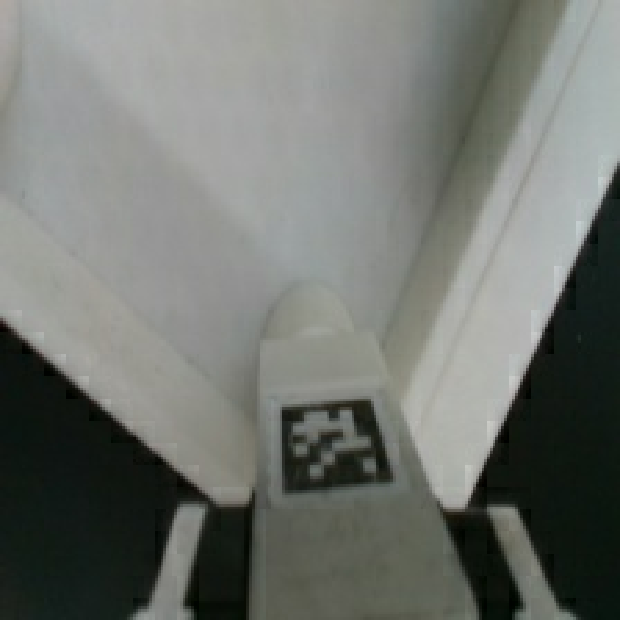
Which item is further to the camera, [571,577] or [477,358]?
[571,577]

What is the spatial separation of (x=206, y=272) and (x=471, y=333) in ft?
0.26

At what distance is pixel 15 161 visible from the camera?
0.415 feet

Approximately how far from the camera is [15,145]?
0.13 metres

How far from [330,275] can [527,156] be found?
0.06m

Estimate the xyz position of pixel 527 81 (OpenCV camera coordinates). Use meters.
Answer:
(0.056, -0.033, 0.115)

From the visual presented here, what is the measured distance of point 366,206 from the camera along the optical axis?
13.7cm

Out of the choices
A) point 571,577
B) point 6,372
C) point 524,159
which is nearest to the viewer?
point 524,159

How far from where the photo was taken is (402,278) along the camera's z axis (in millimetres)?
141

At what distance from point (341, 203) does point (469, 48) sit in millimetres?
46

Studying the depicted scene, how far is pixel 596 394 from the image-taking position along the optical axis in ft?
0.53

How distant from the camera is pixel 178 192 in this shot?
13.2cm

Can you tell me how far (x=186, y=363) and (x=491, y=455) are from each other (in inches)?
4.31

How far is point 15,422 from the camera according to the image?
143mm

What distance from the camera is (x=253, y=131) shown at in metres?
0.13

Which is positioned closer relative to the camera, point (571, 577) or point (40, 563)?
point (40, 563)

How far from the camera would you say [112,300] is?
0.432 feet

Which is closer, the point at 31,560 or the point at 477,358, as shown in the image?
the point at 477,358

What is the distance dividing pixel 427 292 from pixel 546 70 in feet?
0.14

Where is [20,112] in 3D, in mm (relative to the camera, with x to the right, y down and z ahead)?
(-83, -31, 124)

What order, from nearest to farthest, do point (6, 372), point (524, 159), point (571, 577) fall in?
point (524, 159) < point (6, 372) < point (571, 577)

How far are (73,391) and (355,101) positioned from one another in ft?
0.34

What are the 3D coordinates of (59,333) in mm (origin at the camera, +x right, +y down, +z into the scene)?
(-63, 4, 109)
